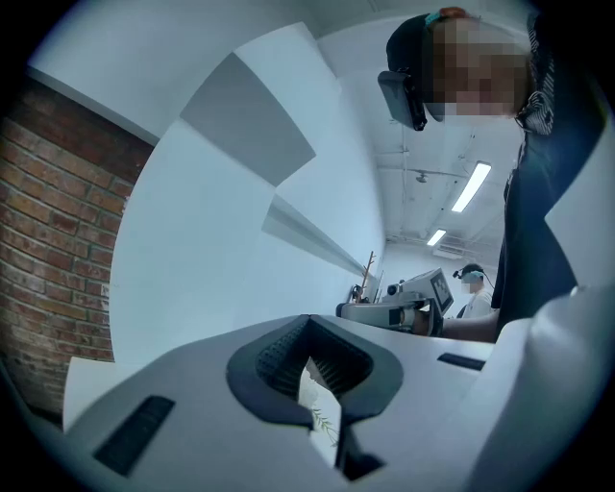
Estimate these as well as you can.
Query: Order point column 411, row 269 and point column 414, row 191 by distance to the camera: which is closest?
Result: point column 414, row 191
Query: What's the range from the camera to point column 178, row 184?
Result: ~26.0 centimetres
Query: distance from camera to point column 286, row 307?
Result: ~100.6 centimetres
Query: distance from point column 411, row 269 to point column 174, row 220?
Result: ~529.1 centimetres
Query: Measured from the camera, is point column 174, row 220 farther than point column 409, row 250? Write 1 for yes and 0 for no.
Result: 0
Query: Tell me the distance from the viewpoint to point column 220, row 301.
Result: ~40.9 centimetres
Query: Point column 409, row 250 to point column 178, row 184, how far?
Result: ~551.5 centimetres
